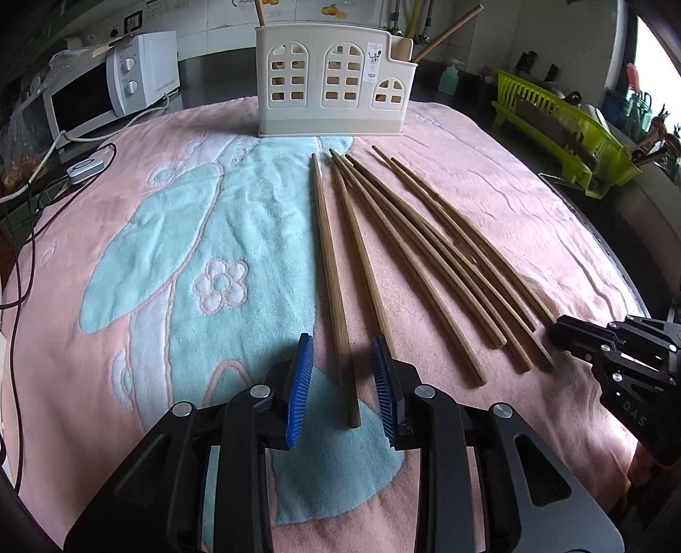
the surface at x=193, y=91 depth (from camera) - 58.6 cm
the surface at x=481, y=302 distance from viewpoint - 15.4 cm
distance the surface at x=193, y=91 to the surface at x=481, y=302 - 94.3 cm
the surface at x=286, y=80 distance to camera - 22.9 cm
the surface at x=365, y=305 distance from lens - 14.8 cm
